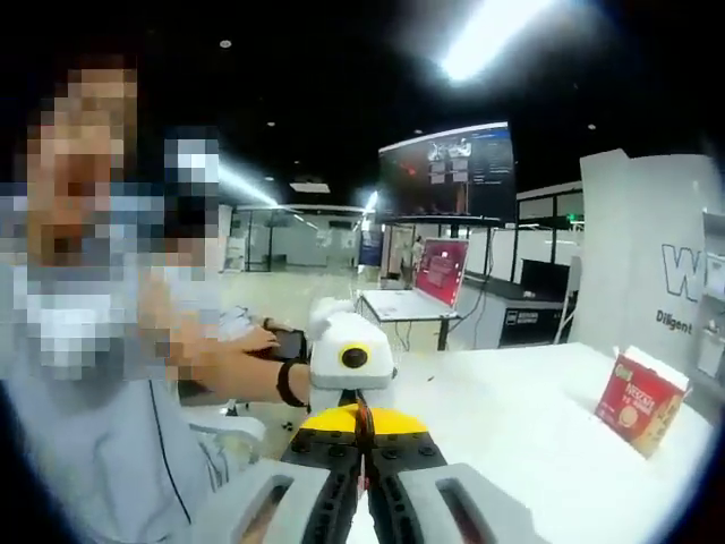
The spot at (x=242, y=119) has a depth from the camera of 212.0 cm.
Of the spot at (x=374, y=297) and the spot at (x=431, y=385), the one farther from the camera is the spot at (x=374, y=297).
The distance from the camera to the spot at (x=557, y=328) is 209.1 cm.
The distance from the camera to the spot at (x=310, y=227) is 483.3 cm.
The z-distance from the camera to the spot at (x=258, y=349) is 75.8 cm.
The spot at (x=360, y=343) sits 19.7 cm from the camera.
